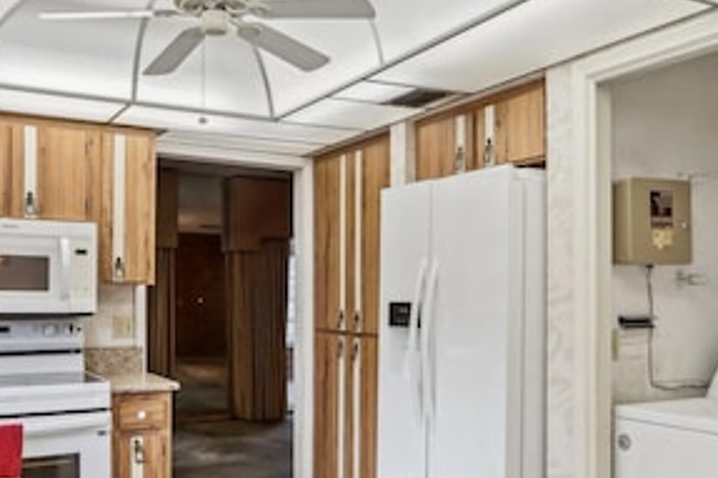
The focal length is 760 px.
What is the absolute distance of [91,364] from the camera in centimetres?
406

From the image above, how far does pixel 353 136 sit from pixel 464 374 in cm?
167

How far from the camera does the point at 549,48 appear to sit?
276cm

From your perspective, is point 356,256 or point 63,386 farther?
point 356,256

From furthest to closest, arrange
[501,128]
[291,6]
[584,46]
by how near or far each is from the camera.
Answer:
[501,128]
[584,46]
[291,6]

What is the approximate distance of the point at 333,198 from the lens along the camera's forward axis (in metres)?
4.49

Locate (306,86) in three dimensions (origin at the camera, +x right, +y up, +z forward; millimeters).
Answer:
(-231, 655, 3356)

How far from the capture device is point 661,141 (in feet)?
10.2

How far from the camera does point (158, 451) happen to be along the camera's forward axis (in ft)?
11.8

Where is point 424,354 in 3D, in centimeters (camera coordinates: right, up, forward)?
(27, -48, 314)

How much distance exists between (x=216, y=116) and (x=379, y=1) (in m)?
1.37

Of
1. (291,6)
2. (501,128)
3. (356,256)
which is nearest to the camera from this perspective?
(291,6)

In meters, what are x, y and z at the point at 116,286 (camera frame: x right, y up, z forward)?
(-1.34, -0.27, 4.17)

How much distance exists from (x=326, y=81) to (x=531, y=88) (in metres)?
0.84

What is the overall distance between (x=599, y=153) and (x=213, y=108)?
5.81ft

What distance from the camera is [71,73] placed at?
123 inches

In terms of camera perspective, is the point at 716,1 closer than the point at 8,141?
Yes

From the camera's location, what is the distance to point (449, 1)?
250 cm

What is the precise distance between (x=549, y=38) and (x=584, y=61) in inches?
9.1

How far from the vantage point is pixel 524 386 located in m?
2.84

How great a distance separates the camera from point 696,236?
10.4ft

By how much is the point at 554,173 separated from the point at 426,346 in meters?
0.85

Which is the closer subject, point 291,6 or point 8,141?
point 291,6
